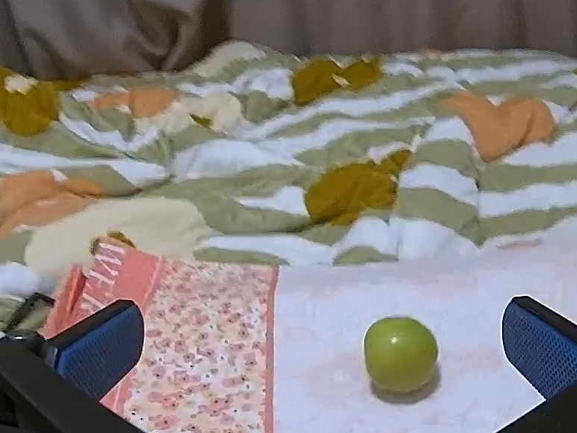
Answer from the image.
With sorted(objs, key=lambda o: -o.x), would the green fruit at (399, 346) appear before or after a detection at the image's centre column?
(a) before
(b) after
a
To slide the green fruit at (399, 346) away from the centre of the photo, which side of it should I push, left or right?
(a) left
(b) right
a
